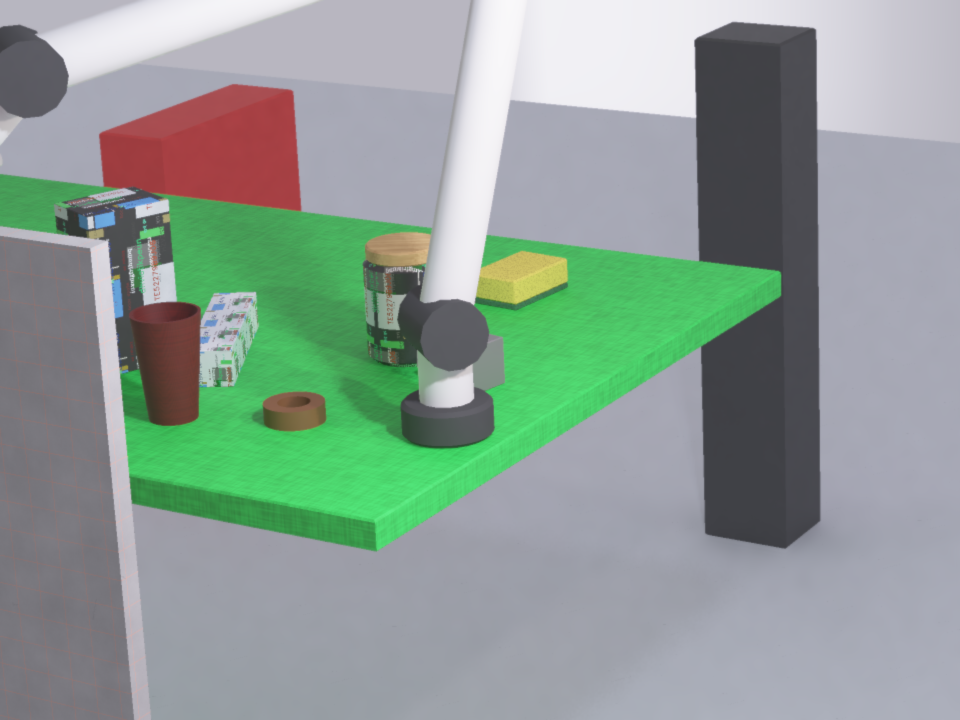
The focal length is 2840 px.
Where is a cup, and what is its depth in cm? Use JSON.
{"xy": [169, 360], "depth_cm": 267.9}
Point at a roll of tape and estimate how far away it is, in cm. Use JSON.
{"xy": [294, 411], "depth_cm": 267.2}
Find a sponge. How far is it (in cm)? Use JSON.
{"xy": [521, 280], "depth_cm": 299.9}
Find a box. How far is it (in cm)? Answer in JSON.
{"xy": [226, 337], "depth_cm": 283.3}
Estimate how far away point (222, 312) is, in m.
2.91
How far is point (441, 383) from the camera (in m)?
2.61
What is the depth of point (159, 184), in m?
5.11
